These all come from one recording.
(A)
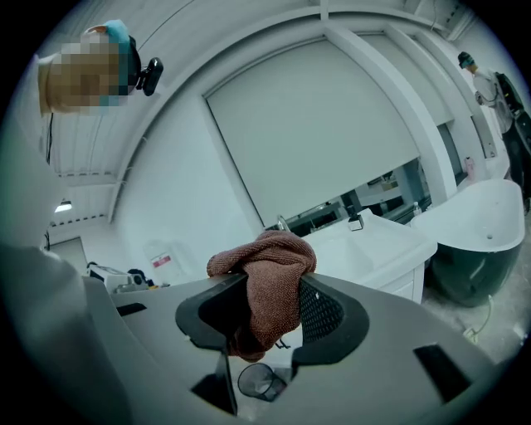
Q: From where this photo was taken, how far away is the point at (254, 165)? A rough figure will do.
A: 104 cm.
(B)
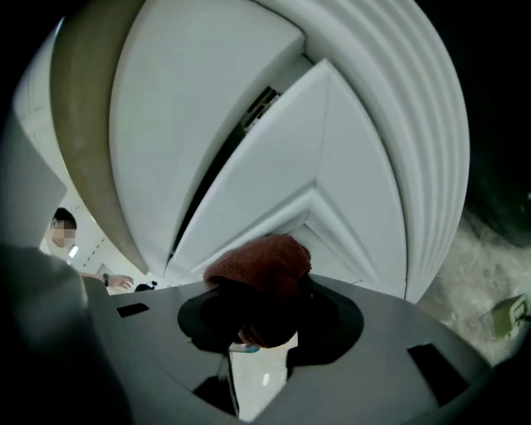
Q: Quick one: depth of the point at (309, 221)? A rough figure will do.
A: 9 cm.
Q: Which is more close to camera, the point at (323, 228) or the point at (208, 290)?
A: The point at (208, 290).
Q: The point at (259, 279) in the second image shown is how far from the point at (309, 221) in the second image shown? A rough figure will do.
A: 6 cm.
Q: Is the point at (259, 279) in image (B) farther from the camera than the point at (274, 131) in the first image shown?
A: No.
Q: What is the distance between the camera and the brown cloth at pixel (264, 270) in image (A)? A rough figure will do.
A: 10 cm.
